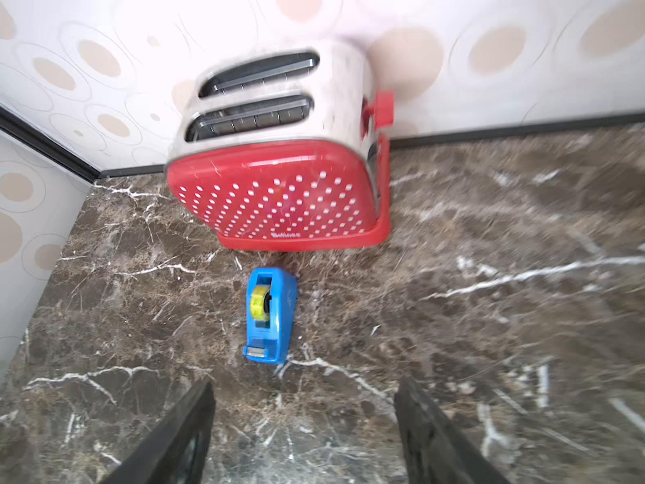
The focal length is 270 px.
- If you cropped rows off the bottom of the photo one at a time, which of the dispenser or the blurred toaster would disappear first?
= the dispenser
- Counting everything to the gripper's right as seen by the camera, is the dispenser one of the things counted?
= no
